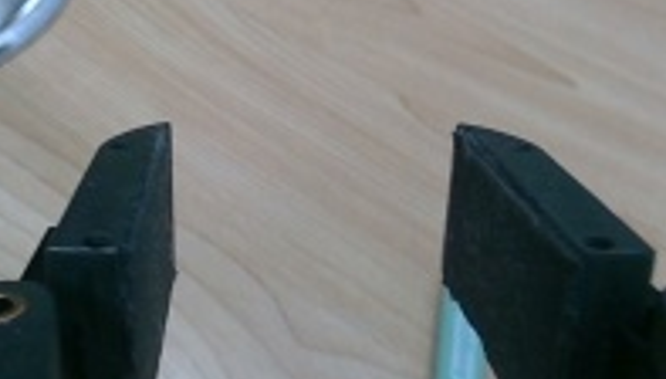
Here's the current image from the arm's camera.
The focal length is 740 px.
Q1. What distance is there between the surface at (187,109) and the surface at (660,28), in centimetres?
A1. Around 21.5 centimetres, point to point.

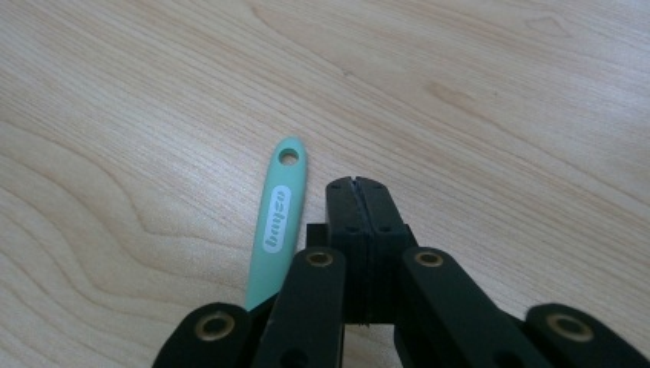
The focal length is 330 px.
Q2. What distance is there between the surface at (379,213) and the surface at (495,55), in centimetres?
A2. Around 11.2 centimetres, point to point.

